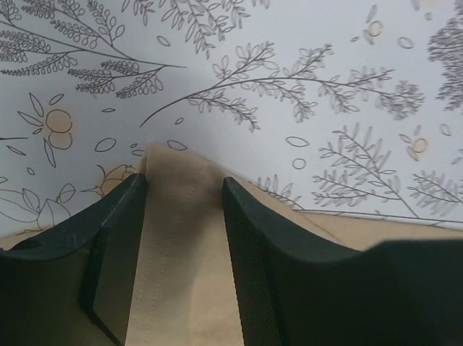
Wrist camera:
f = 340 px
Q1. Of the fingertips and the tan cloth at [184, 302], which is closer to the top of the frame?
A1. the fingertips

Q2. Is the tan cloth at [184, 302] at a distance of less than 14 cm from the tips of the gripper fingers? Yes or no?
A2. yes

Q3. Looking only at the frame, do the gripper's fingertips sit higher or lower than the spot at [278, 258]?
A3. higher

